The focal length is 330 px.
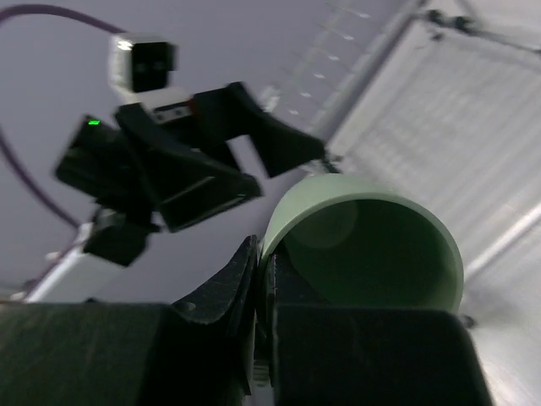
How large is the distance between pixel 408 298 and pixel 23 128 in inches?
27.74

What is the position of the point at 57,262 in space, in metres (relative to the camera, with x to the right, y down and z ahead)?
(-0.275, 0.077, 0.409)

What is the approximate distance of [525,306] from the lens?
1.218 feet

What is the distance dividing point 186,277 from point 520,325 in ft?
2.427

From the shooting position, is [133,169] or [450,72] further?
[450,72]

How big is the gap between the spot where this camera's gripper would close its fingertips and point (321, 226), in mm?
68

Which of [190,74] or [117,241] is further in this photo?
[190,74]

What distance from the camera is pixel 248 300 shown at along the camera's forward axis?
7.7 cm

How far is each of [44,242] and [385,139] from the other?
735mm

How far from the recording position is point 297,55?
27.23 inches

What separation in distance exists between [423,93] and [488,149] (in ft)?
0.599

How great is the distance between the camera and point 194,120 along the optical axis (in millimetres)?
302

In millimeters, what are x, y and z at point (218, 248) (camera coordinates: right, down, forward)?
(-156, 125, 880)

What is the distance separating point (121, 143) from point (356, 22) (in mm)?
595

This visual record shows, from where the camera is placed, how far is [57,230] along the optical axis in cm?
69.6

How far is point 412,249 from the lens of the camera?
0.155 meters

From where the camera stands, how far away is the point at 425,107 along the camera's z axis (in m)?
0.584

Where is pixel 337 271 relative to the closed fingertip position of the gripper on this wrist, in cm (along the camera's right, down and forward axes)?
(4.0, 2.2, 4.0)

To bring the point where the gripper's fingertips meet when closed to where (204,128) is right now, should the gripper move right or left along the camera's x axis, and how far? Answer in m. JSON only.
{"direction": "left", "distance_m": 0.060}

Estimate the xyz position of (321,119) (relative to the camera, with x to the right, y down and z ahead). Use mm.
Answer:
(62, -113, 460)

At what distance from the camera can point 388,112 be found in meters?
0.656

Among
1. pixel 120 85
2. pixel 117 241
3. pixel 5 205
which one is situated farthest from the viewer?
pixel 5 205

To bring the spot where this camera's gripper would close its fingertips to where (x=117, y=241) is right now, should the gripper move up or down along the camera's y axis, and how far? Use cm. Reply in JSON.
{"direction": "down", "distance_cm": 2.5}

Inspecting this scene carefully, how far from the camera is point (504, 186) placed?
0.434m

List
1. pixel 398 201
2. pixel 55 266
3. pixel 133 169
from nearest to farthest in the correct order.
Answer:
1. pixel 398 201
2. pixel 133 169
3. pixel 55 266

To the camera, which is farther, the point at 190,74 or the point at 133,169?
the point at 190,74

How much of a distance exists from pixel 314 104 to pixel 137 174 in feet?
1.705
